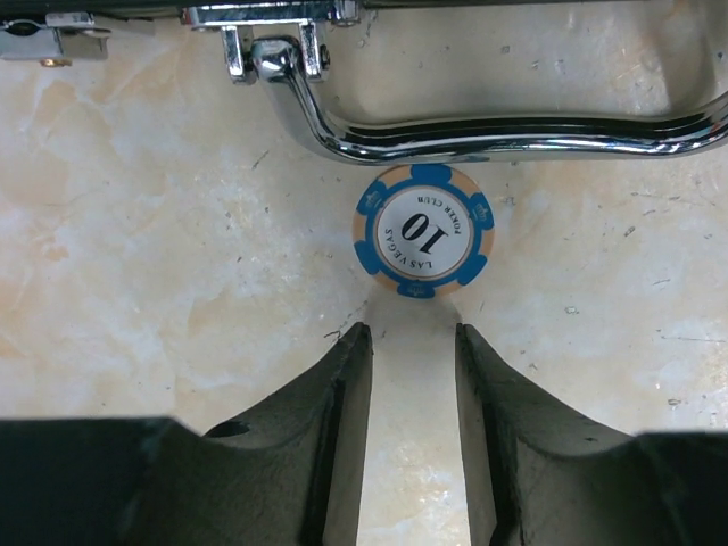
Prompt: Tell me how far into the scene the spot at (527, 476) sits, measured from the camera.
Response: The spot at (527, 476) has a depth from the camera of 51 mm.

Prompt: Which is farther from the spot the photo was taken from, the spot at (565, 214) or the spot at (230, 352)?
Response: Between the spot at (565, 214) and the spot at (230, 352), the more distant from the lens is the spot at (230, 352).

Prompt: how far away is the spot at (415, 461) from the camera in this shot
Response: The spot at (415, 461) lies at roughly 175 mm from the camera.

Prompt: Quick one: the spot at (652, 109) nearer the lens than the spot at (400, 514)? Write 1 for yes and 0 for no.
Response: 1

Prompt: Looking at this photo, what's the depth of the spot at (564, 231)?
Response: The depth at the spot at (564, 231) is 135 mm.

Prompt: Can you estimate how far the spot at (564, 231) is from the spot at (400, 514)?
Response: As the crow flies, the spot at (400, 514) to the spot at (564, 231) is 124 mm.

